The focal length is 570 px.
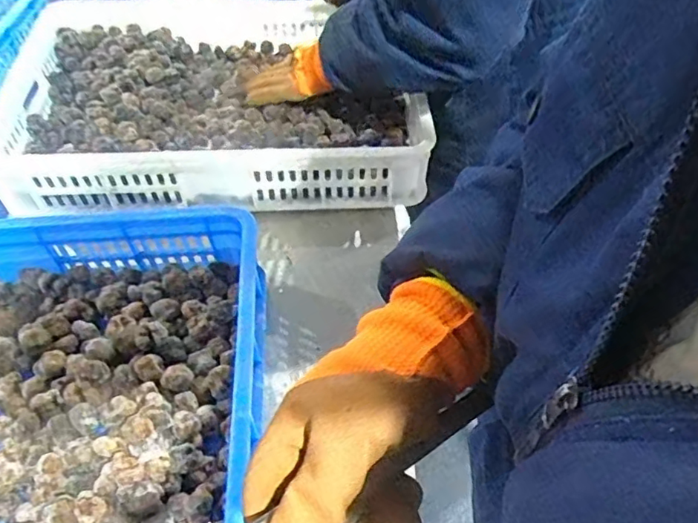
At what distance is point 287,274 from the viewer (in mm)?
743

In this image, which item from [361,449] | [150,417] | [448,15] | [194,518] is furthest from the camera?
[448,15]

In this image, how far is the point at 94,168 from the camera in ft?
2.429

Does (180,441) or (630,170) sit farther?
(180,441)

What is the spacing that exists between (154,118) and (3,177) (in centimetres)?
21.6

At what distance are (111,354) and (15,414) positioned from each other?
10.4cm

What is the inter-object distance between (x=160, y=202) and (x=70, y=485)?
0.397 metres

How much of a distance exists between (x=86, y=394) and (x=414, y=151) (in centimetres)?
49.0

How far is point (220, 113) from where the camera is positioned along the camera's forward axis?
35.73 inches

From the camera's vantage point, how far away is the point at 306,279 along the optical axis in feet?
2.424

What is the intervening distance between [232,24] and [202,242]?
1.666 feet

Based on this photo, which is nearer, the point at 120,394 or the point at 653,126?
the point at 653,126

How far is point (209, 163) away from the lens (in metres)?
0.746

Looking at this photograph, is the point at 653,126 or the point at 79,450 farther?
the point at 79,450

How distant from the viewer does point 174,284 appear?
2.173 feet

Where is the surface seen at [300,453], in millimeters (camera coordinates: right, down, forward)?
(-24, 97, 278)

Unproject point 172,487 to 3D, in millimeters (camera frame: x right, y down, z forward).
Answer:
(-166, 213, 524)

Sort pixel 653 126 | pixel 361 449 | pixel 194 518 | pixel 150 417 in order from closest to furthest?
pixel 653 126 → pixel 361 449 → pixel 194 518 → pixel 150 417

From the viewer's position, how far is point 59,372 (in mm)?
601

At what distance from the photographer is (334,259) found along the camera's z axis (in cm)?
76.0

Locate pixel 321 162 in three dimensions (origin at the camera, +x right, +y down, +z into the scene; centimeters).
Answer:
(-3.6, -12.8, 76.0)

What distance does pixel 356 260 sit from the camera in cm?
75.7

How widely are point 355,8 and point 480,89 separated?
0.197 m
